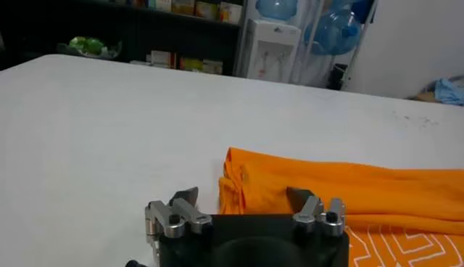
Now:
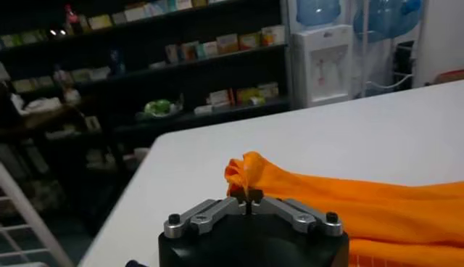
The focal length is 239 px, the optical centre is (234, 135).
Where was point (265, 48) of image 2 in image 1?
[220, 24]
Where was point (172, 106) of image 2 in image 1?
[104, 49]
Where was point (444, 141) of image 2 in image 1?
[309, 125]
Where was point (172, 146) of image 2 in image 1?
[58, 66]
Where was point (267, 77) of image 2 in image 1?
[215, 54]
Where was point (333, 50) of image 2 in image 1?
[280, 47]
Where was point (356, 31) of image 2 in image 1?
[305, 39]
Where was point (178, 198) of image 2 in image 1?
[26, 106]
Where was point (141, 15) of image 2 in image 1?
out of view
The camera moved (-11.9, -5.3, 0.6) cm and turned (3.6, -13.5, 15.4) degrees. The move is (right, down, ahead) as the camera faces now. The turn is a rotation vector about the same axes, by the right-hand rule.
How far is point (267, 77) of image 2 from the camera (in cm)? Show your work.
In image 1: (215, 54)
Lens distortion: small
Corrected for the turn = (215, 54) rotated by (-3.6, 13.5, -15.4) degrees = (252, 71)
Shift in x = 252 - 267 = -15 px
Pixels from centre = 252 - 234 = 18 px
Depth = (focal length * move right - pixels from centre * move ahead) / shift = (239 * (-11.9) - 18 * 0.6) / (-15) = (-2844.1 - 10.8) / (-15) = -2854.9 / (-15) = 190.3 cm
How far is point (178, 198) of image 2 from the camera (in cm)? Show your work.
In image 1: (26, 106)
Lens distortion: small
Corrected for the turn = (26, 106) rotated by (-3.6, 13.5, -15.4) degrees = (110, 165)
Shift in x = 110 - 178 = -68 px
Pixels from centre = 110 - 234 = -124 px
Depth = (focal length * move right - pixels from centre * move ahead) / shift = (239 * (-11.9) - (-124) * 0.6) / (-68) = (-2844.1 - (-74.4)) / (-68) = -2769.7 / (-68) = 40.7 cm
